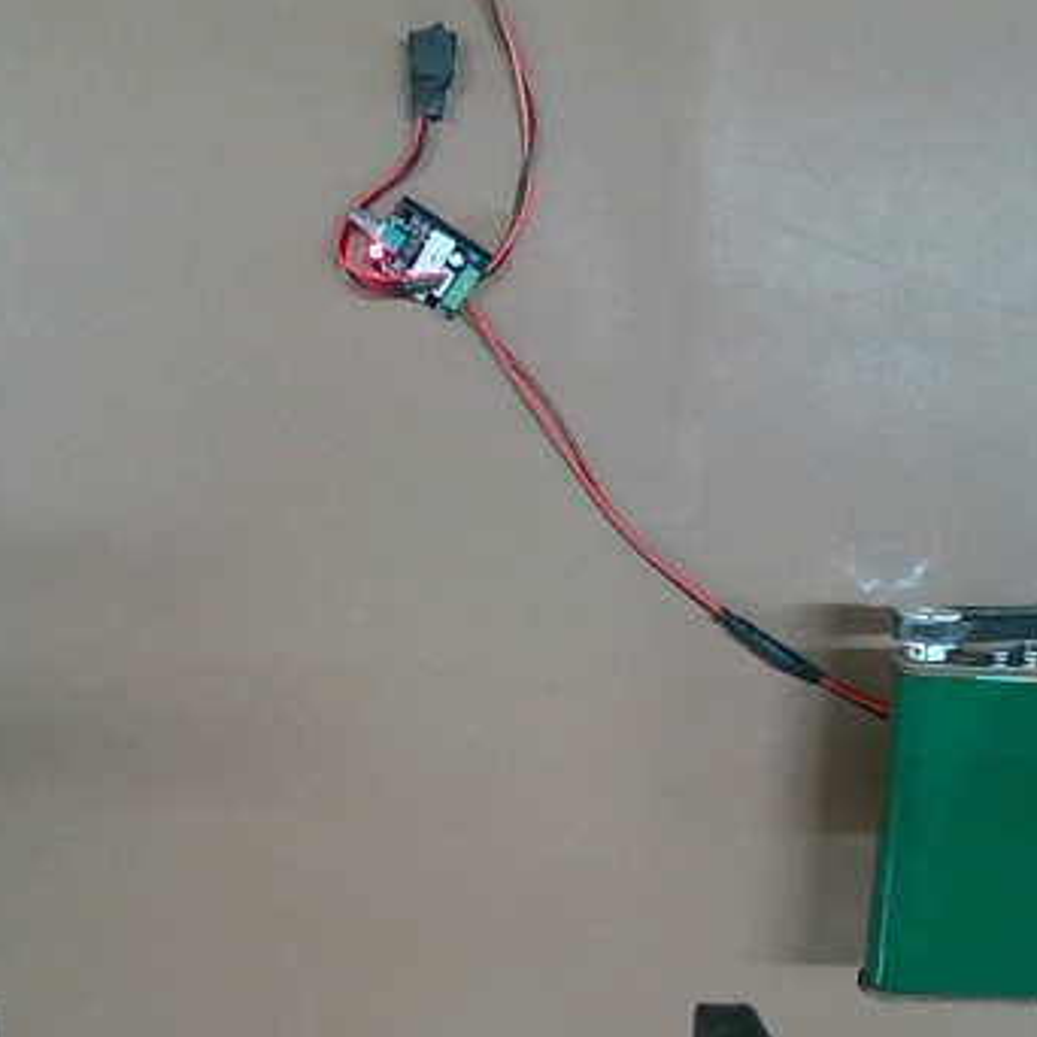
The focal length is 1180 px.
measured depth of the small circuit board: 53 centimetres
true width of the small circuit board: 3 centimetres
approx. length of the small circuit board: 5 centimetres
